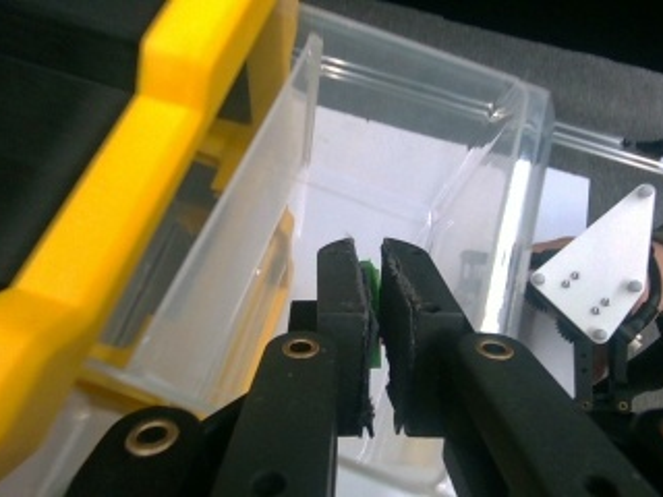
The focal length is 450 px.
Where along the depth axis is the surface at (x=13, y=77), counting from the camera?
Answer: about 10.4 cm
Where along the depth axis is the surface at (x=71, y=392), counting from the camera?
Answer: about 9.5 cm
Where along the depth axis is the surface at (x=645, y=108), counting from the camera?
Answer: about 144.9 cm
Where along the depth axis is the surface at (x=519, y=433), counting from the camera?
Answer: about 5.4 cm
Where along the depth axis is the surface at (x=535, y=330), counting from the camera?
Answer: about 41.7 cm
Where along the depth axis is the surface at (x=487, y=112), counting from the camera?
Answer: about 15.4 cm
how far away is the surface at (x=235, y=193) from the camera in this shot
Answer: about 12.6 cm
Can you measure the surface at (x=645, y=108) to the surface at (x=71, y=392)?
Answer: about 179.4 cm
